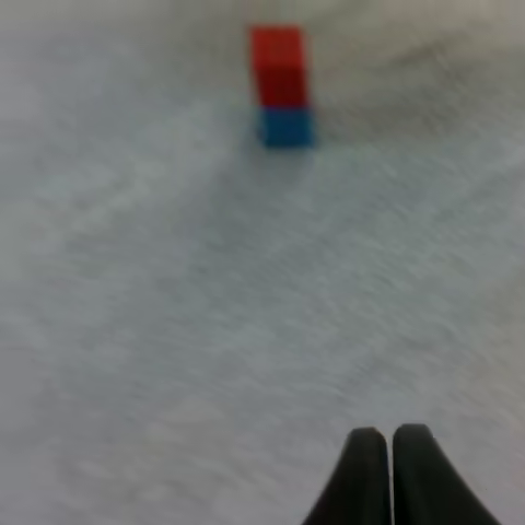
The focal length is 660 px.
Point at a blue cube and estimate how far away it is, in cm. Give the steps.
Pixel: (286, 126)
Opposite edges: (259, 127), (312, 127)
Size in pixels = 312 - 259 = 53 px
Physical size ≈ 4.0 cm
Distance = focal length · physical size / size in pixels = 660 · 4.0 / 53 = 49.8 cm
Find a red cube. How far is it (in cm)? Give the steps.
Pixel: (278, 60)
Opposite edges: (277, 26), (281, 107)
Size in pixels = √((281 - 277)² + (107 - 26)²) = 81 px
Physical size ≈ 5.7 cm
Distance = focal length · physical size / size in pixels = 660 · 5.7 / 81 = 46.4 cm
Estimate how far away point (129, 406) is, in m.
0.419
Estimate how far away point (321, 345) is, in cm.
44.2
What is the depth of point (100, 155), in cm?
52.6
